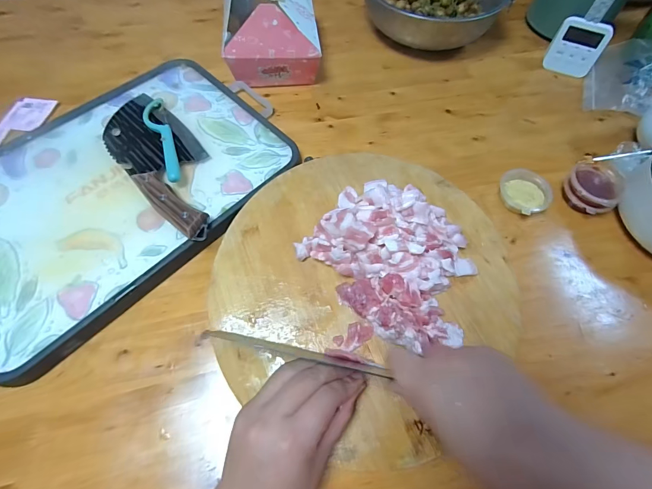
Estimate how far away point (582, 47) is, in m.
0.554
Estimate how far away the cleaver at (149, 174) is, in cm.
43.0
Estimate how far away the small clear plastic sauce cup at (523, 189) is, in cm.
44.3
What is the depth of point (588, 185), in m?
0.420
